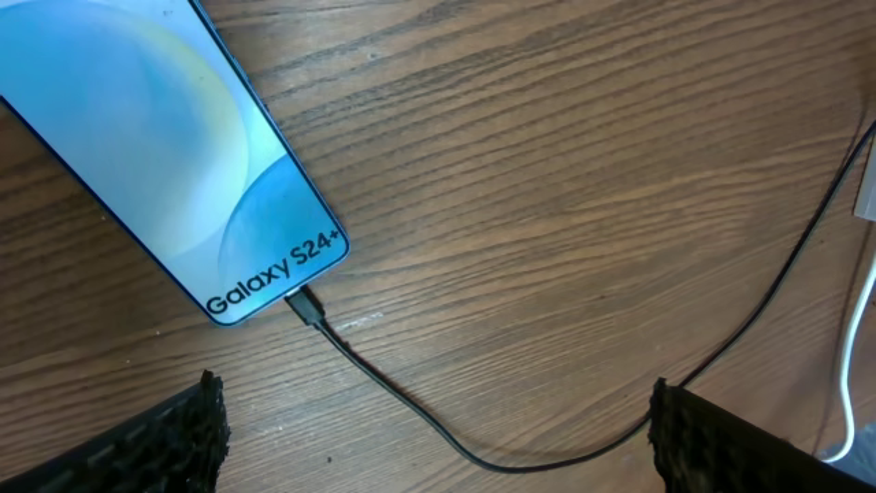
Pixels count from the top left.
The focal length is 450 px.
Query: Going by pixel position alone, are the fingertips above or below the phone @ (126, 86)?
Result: below
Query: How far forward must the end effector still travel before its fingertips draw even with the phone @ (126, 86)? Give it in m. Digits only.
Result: 0.102
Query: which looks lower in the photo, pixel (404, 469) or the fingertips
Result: pixel (404, 469)
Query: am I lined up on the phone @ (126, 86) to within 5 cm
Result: no
